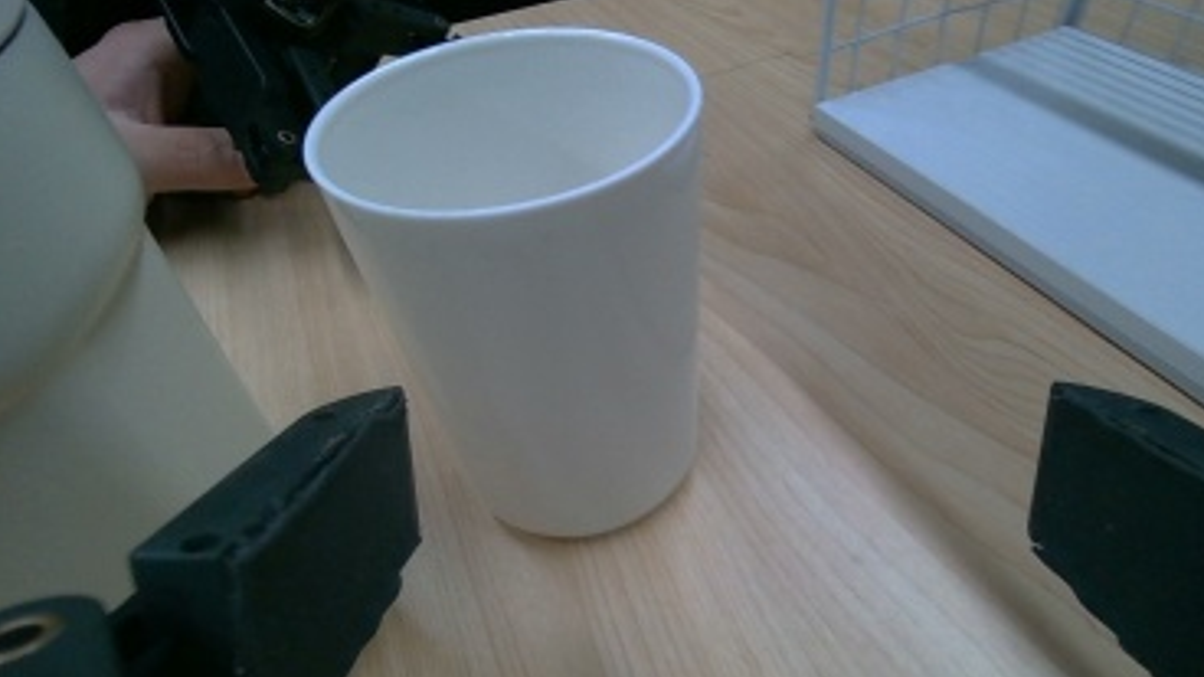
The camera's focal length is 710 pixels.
At full length, the cup seen at (528, 282) measures close to 117 mm.
The cup seen at (528, 282) has a depth from the camera of 123 mm.
Measured across, the cup seen at (528, 282) comes to 66 mm.
